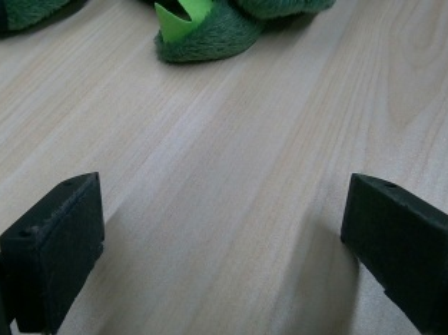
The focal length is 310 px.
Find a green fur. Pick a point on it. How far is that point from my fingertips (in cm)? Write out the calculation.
Where the fingertips would meet: at (222, 192), depth ≈ 11.4 cm
Green fur: at (228, 32), depth ≈ 13.5 cm
Ahead = object depth − fingertip depth = 13.5 − 11.4 = 2.1 cm
Right of the fingertips ≈ 0.4 cm
Down from the fingertips ≈ -6.8 cm
Total distance = √(ahead² + right² + down²) = √(2.1² + 0.4² + (-6.8)²) = 7.1 cm
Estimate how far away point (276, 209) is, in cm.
10.8
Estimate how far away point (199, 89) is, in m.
0.13
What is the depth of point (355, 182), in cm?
8.5
